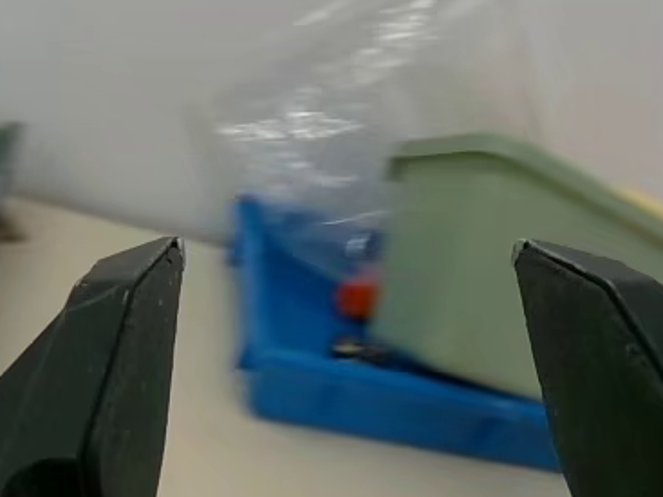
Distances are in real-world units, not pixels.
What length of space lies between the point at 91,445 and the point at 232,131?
0.550 metres

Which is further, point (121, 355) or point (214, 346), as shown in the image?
point (214, 346)

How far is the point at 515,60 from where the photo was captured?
0.638m

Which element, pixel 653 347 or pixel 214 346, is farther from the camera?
pixel 214 346

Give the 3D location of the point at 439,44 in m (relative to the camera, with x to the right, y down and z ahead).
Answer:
(0.091, -0.174, 0.610)

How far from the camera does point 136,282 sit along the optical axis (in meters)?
0.078

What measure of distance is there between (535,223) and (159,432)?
1.386 ft

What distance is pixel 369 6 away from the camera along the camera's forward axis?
0.591 m

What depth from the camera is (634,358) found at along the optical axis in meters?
0.073

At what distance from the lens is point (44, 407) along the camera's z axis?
6.3 centimetres

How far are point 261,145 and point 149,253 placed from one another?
516 millimetres

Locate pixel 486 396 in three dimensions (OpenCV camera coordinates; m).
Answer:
(0.102, 0.099, 0.484)

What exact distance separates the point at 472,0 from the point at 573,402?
57.4cm

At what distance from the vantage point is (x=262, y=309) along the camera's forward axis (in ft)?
1.570

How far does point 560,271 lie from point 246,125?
526mm

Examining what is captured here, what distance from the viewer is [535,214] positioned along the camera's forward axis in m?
0.477

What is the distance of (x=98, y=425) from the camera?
0.062m

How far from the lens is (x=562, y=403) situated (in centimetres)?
9.1

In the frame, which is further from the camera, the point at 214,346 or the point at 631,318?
the point at 214,346

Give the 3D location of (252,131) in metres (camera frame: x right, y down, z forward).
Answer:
(-0.068, -0.099, 0.596)

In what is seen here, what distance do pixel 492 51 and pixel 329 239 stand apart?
0.723ft
